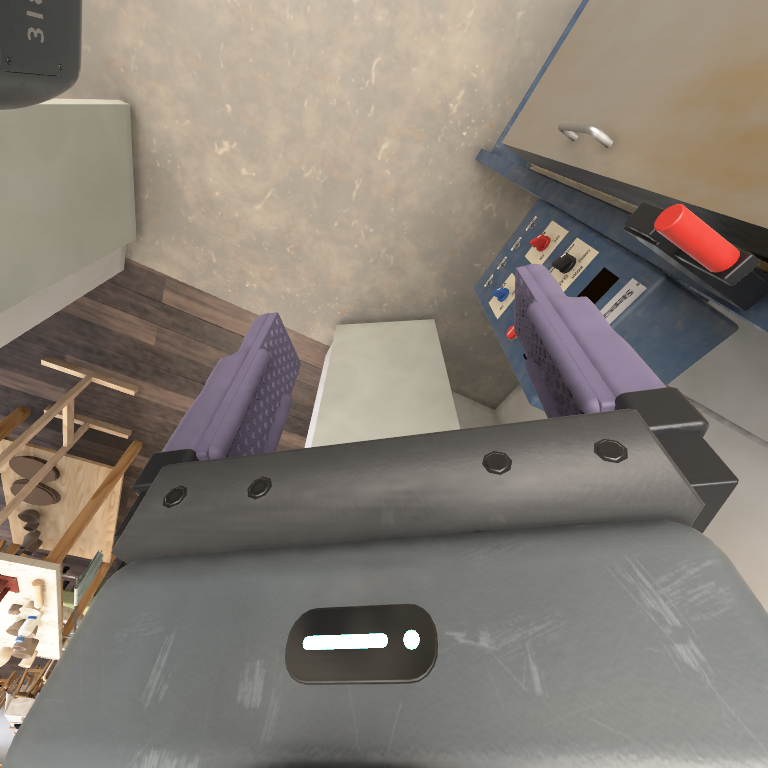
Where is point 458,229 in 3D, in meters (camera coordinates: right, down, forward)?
(0.350, -0.726, 1.691)

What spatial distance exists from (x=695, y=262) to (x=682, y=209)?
79 mm

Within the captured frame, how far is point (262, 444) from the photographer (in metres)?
0.120

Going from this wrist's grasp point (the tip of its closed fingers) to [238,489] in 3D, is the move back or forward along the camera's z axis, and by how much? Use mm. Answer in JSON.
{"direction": "back", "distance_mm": 83}

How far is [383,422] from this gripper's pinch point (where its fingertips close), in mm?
1210

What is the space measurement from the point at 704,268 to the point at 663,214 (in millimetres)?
73

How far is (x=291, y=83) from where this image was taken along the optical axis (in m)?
1.367

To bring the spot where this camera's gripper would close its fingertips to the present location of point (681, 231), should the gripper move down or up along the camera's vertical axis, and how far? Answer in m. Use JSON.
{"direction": "up", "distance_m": 0.091}

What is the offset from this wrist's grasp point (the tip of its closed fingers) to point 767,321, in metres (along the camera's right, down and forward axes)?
(0.384, -0.037, 0.215)

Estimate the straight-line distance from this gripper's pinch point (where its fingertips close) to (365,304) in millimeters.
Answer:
1820

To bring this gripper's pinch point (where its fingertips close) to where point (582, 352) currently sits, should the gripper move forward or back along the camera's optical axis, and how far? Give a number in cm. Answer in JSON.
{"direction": "back", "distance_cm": 5.9}

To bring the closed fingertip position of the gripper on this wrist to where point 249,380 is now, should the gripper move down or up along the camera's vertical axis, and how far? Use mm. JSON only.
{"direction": "down", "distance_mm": 26}

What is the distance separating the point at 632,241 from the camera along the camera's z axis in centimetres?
56.7

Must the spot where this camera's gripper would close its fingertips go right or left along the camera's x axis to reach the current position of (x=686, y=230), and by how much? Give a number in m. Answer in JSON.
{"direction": "right", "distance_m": 0.227}

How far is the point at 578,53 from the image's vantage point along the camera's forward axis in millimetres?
749

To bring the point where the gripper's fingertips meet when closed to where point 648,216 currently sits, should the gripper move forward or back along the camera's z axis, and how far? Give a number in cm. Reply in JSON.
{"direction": "forward", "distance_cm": 19.4}

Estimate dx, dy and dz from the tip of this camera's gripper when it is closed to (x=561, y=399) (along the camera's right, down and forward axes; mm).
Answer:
(45, 31, -49)

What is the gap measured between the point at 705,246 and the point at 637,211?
0.100 metres

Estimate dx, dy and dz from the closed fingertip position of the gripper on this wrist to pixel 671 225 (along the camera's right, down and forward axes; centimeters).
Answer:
(21.5, -9.5, 12.4)

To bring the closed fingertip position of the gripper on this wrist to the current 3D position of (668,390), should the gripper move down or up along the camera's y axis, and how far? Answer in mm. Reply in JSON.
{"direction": "down", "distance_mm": 28}
